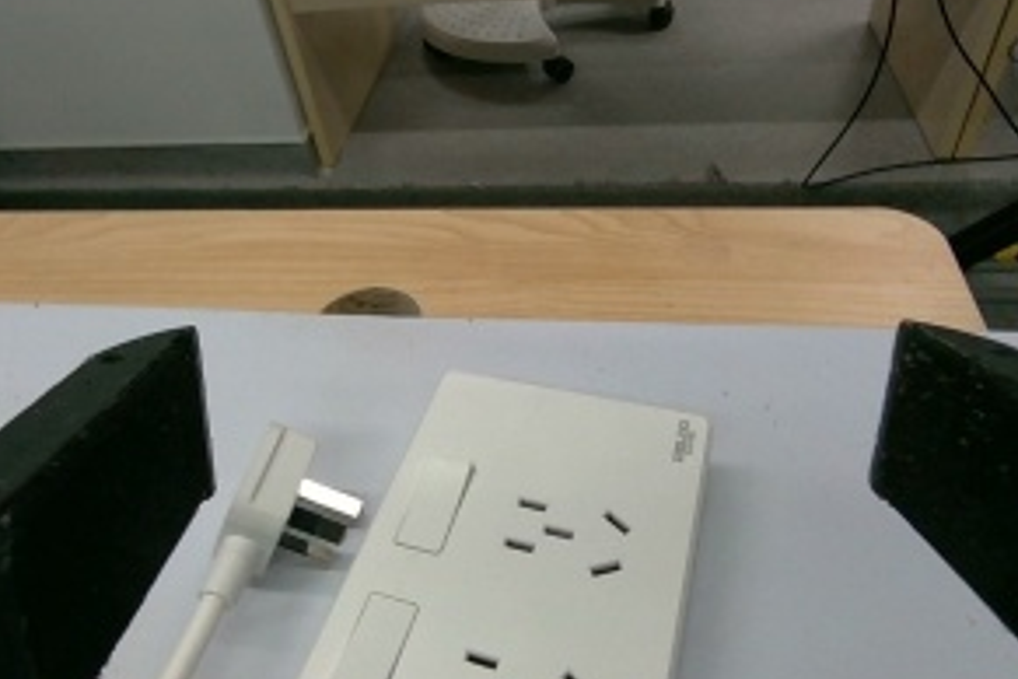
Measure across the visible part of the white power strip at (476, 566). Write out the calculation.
Real span ≈ 8.4 cm
Opposite edges: (365, 549), (683, 600)
Span in pixels = √((683 - 365)² + (600 - 549)²) = 322 px
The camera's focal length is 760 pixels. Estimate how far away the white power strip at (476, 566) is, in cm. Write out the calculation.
Distance from the camera = focal length · real span / span in pixels = 760 · 8.4 / 322 = 19.8 cm
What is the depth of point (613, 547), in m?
0.200
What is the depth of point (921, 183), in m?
1.329
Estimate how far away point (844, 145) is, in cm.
144.1
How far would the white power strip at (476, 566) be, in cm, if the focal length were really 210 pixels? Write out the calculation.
Distance from the camera = focal length · real span / span in pixels = 210 · 8.4 / 322 = 5.5 cm
